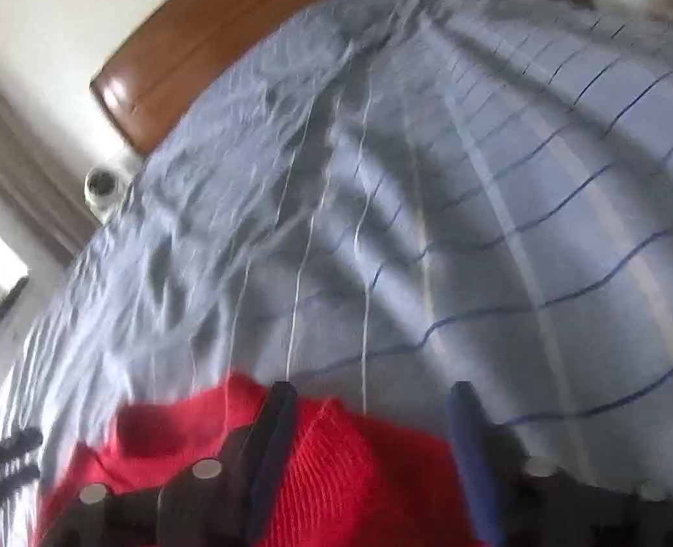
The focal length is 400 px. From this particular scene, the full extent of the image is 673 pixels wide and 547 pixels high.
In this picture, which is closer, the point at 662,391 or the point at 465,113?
the point at 662,391

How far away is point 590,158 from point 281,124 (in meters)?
0.601

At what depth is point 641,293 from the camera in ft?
0.381

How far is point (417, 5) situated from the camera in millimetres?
841

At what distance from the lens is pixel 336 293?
23.5 centimetres

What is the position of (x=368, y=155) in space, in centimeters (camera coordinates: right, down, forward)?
(2.7, -10.7, 34.6)

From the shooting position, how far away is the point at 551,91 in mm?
240

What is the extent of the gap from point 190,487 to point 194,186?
2.408 ft

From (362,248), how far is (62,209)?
242.7 centimetres

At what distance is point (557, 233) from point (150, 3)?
6.109ft

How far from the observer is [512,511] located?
2.36 inches

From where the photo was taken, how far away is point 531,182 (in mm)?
197

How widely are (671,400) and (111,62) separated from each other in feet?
6.763

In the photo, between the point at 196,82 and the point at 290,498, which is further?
the point at 196,82

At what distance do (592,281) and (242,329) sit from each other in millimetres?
207

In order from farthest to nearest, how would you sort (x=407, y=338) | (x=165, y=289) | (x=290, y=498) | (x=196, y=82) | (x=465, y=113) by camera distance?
(x=196, y=82), (x=165, y=289), (x=465, y=113), (x=407, y=338), (x=290, y=498)

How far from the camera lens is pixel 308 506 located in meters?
0.132

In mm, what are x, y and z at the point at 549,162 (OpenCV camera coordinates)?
(119, -64, 195)

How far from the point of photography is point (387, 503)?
12.0 cm

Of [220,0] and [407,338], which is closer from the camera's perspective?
[407,338]

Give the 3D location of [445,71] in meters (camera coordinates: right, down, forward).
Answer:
(0.124, -0.240, 0.411)

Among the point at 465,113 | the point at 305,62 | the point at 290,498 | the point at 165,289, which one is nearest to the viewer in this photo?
the point at 290,498

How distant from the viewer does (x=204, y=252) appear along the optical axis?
42.2 cm
